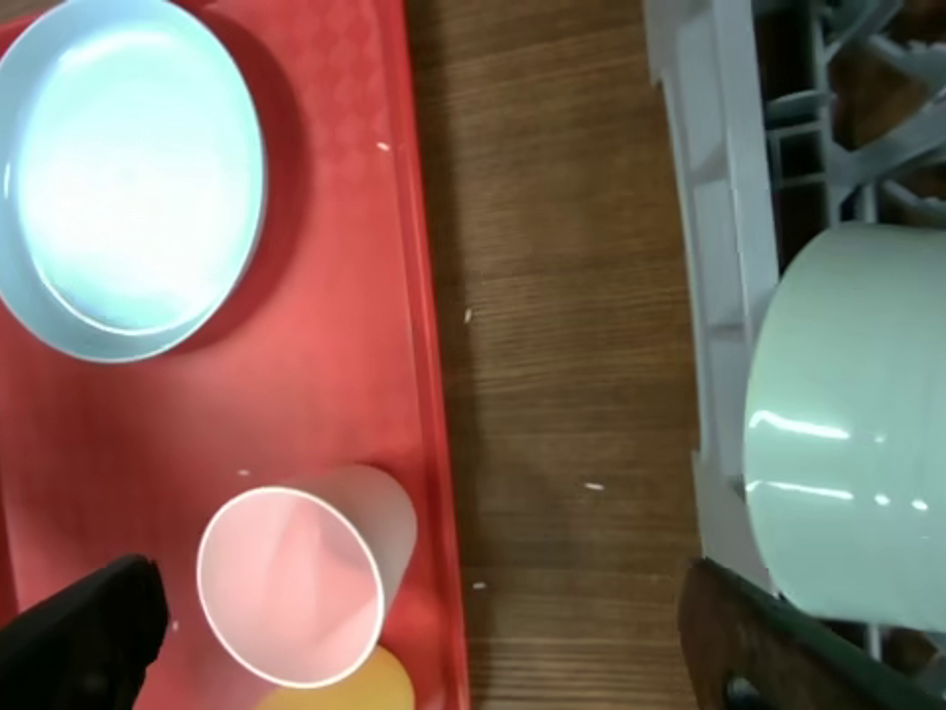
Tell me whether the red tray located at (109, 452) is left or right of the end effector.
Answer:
Left.
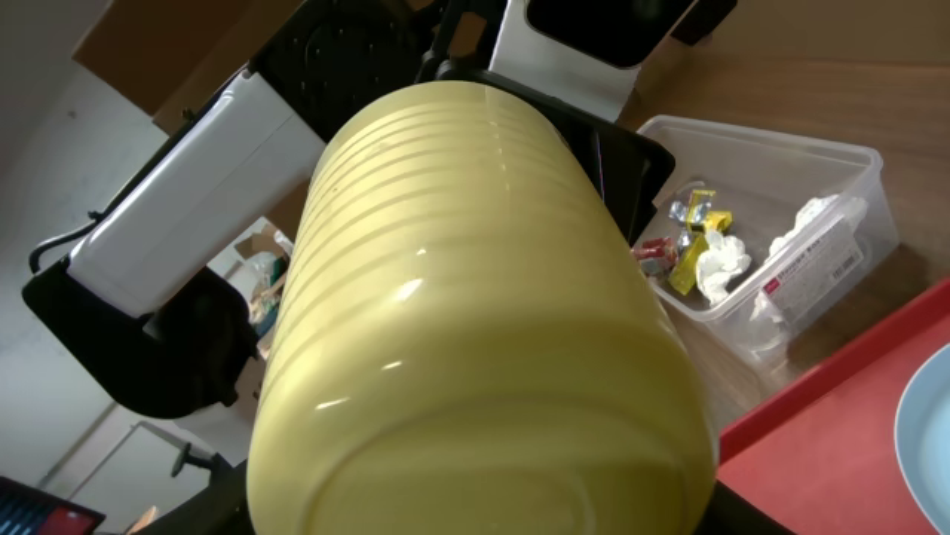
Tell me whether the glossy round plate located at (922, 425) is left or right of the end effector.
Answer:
Right.
